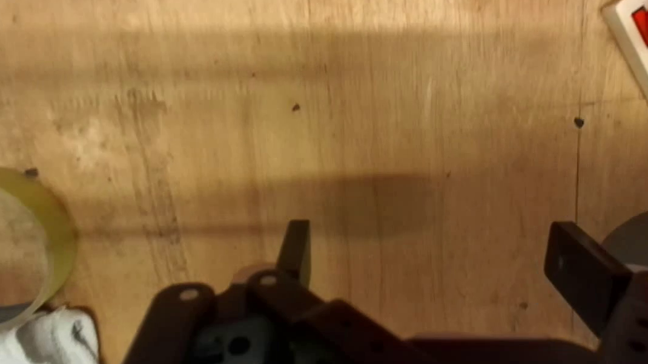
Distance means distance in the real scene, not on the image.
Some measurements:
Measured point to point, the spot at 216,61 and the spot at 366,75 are 3.1 inches apart.
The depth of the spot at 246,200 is 9.9 inches.
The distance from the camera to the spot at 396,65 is 9.3 inches.
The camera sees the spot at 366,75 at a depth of 9.4 inches.
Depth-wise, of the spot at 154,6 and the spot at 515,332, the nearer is the spot at 154,6.
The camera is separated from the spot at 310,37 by 9.1 inches.
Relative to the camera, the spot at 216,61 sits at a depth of 9.2 inches.
